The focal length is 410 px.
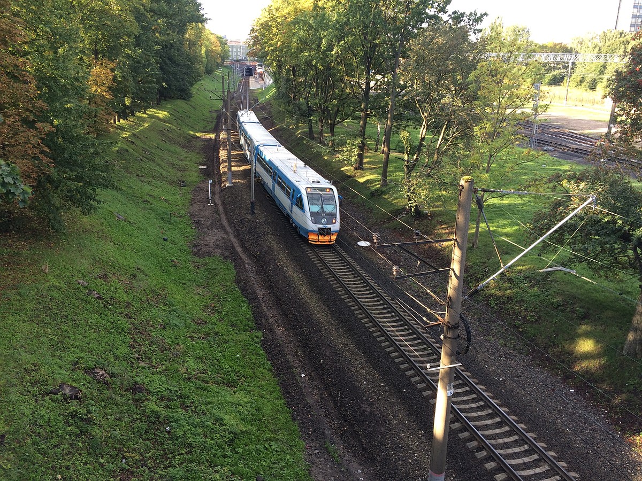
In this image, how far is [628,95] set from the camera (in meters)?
13.8

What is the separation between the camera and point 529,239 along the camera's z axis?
1836 cm

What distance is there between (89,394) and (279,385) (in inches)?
220

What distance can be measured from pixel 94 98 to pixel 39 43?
11.8 metres

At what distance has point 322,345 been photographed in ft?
51.1

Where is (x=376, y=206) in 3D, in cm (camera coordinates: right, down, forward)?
(421, -260, 3097)

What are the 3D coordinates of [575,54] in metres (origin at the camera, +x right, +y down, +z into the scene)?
(39.58, -28.86, 63.81)

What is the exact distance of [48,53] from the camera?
16.1 metres

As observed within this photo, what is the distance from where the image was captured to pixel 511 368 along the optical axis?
15008mm

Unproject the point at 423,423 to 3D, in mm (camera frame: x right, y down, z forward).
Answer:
(3079, 5506, 12352)

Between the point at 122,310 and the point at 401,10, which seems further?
the point at 401,10

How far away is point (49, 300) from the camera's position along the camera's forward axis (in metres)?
13.4

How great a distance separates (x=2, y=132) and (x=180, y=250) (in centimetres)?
1070

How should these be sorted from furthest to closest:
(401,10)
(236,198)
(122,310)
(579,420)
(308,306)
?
(236,198) → (401,10) → (308,306) → (122,310) → (579,420)

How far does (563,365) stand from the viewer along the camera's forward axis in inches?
559

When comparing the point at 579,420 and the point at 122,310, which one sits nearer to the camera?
the point at 579,420

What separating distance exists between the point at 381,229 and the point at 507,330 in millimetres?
12304

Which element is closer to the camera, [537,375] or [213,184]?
[537,375]

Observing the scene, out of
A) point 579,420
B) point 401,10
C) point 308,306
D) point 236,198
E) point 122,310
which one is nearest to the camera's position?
point 579,420

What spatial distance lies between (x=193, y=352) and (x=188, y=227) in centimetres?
1313

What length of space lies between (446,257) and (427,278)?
227 cm

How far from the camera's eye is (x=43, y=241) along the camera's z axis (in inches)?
635

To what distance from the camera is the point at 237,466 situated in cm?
1040
